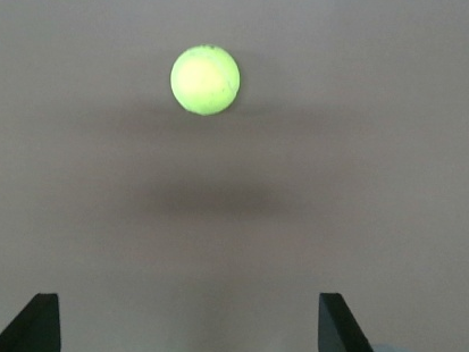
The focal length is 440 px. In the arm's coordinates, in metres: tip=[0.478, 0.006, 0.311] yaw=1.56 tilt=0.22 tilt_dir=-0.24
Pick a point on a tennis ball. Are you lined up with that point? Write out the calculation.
Tennis ball: at (203, 81)
Going straight down, the gripper lands at: (222, 105)
Offset right in the picture ≈ -0.013 m
Offset up in the picture ≈ 0.036 m
Picture right, in the arm's axes = (cos(yaw), sin(yaw)) = (cos(1.56), sin(1.56)) = (0.011, 1.000)
Picture up, in the arm's axes = (-sin(yaw), cos(yaw)) = (-1.000, 0.011)
Move = offset right × picture right + offset up × picture up = -0.013 × (0.011, 1.000) + 0.036 × (-1.000, 0.011) = (-0.036, -0.013) m
Goal = tip + move = (0.478, 0.006) + (-0.036, -0.013) = (0.442, -0.007) m
Distance to move = √((-0.036)² + (-0.013)²) = 0.038 m
Lined up (within 0.02 m)? 0.038 ≥ 0.02, so no
